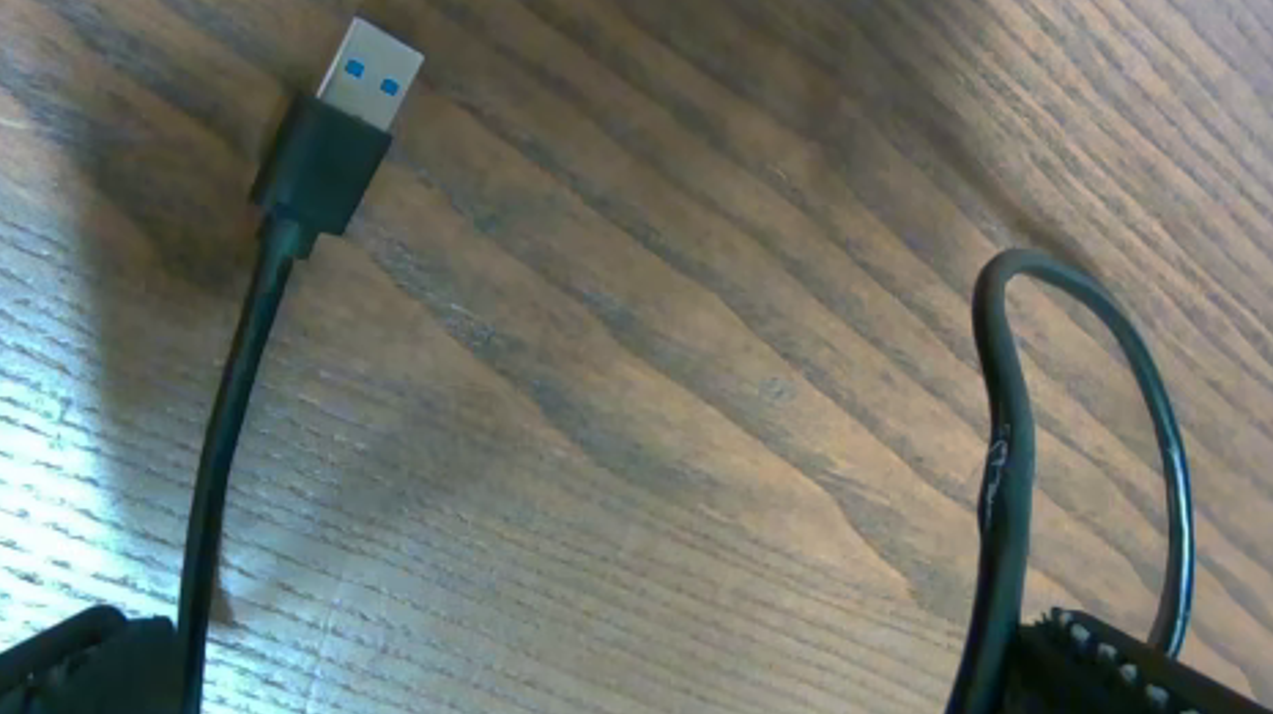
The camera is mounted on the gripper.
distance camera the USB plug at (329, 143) 0.13 meters
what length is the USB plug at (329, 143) 0.03 meters
